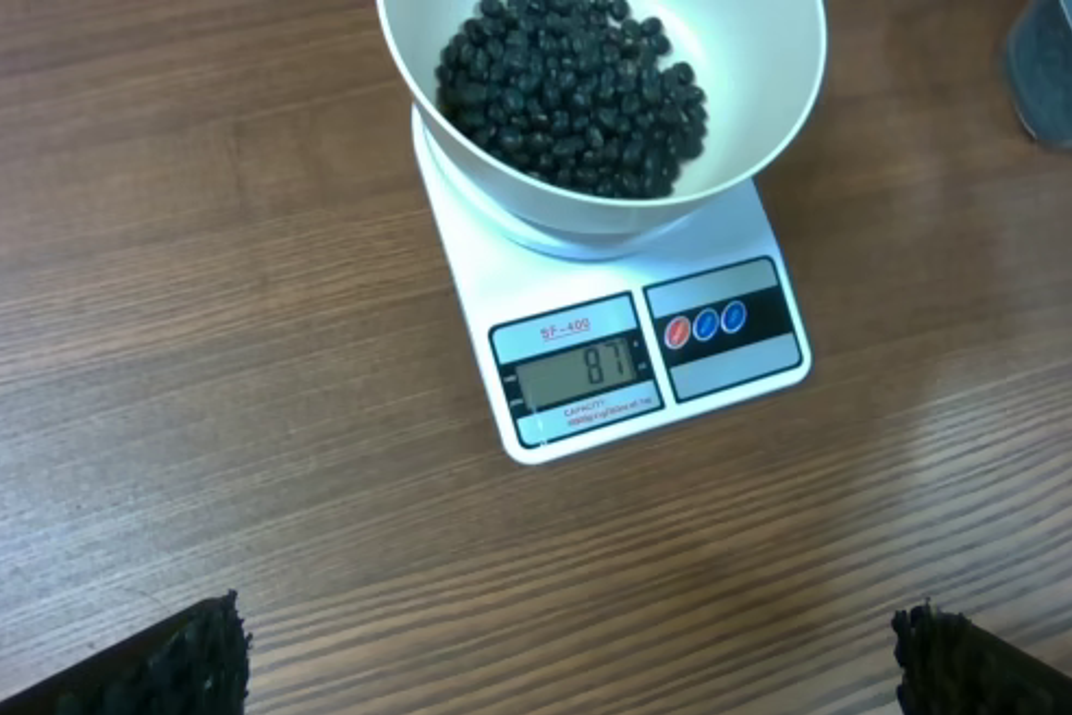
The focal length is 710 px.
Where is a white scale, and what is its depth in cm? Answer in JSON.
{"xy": [639, 330], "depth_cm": 31.9}
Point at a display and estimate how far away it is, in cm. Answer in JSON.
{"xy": [576, 373], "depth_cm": 31.1}
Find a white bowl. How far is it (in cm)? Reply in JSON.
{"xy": [750, 42], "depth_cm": 30.4}
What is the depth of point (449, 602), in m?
0.302
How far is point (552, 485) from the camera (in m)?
0.319
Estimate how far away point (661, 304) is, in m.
0.323
